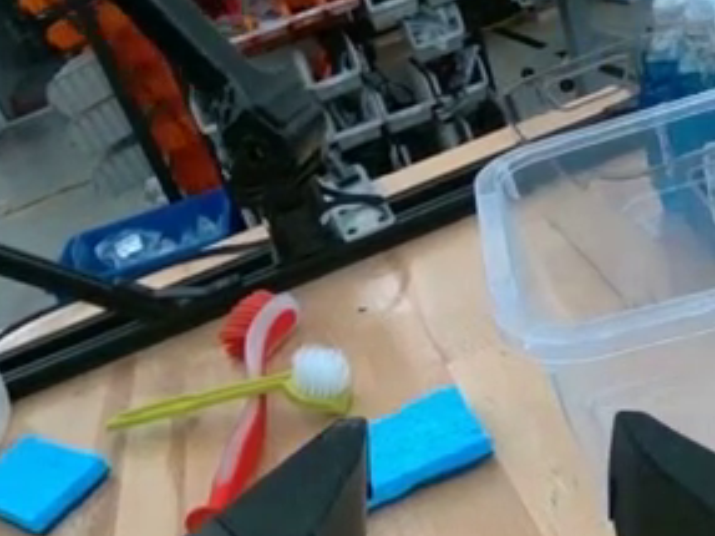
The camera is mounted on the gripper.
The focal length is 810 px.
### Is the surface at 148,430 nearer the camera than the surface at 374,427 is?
No

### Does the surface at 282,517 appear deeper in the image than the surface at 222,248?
No

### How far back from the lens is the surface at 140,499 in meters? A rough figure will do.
0.53 m

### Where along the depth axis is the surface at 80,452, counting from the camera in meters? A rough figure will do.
0.58 m

